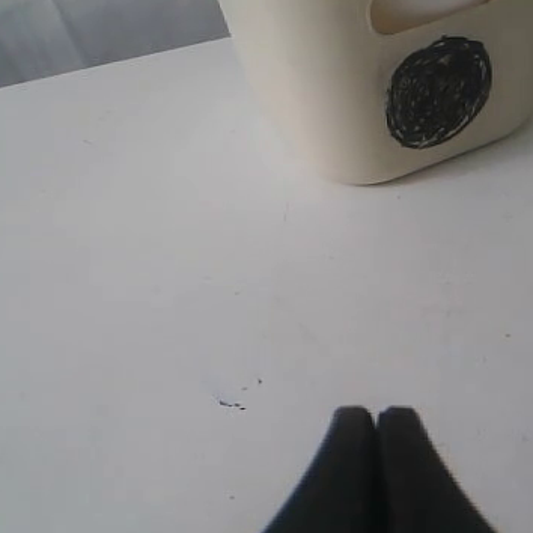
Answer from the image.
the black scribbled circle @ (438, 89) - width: 6.8 cm
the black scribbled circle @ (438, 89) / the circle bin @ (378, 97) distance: 3.8 cm
